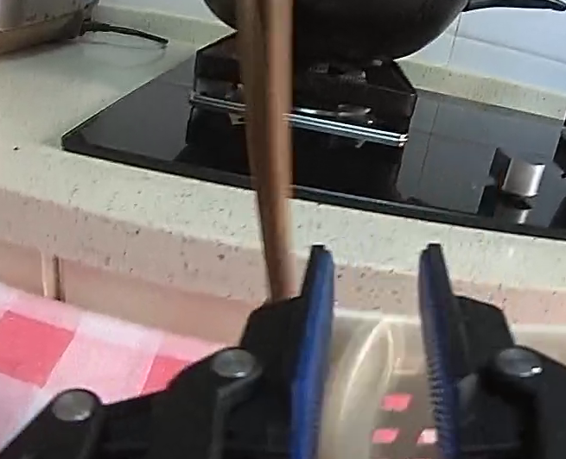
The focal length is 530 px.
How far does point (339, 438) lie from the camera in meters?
0.15

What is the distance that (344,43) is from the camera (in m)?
0.47

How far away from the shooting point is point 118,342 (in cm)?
34.1

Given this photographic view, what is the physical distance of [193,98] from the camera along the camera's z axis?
495 mm

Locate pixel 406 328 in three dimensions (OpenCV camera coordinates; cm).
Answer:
(3.8, 3.2, 16.5)

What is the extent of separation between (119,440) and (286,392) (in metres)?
0.03

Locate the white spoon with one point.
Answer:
(358, 428)

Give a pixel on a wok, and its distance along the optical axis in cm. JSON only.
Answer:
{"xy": [345, 4], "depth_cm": 42.1}

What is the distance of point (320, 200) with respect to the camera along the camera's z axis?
367 millimetres

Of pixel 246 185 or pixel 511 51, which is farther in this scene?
pixel 511 51

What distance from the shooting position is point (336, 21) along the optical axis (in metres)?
0.44

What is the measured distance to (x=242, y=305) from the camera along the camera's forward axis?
13.09 inches

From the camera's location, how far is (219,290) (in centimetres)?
31.2

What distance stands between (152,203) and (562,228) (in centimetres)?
29.3

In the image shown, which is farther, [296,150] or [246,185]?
[296,150]

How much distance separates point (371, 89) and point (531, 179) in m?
0.18

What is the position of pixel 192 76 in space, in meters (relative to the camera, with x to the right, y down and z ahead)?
(-0.106, -0.170, 0.585)

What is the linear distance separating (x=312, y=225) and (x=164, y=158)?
0.391ft

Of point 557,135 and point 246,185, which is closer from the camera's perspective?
point 246,185
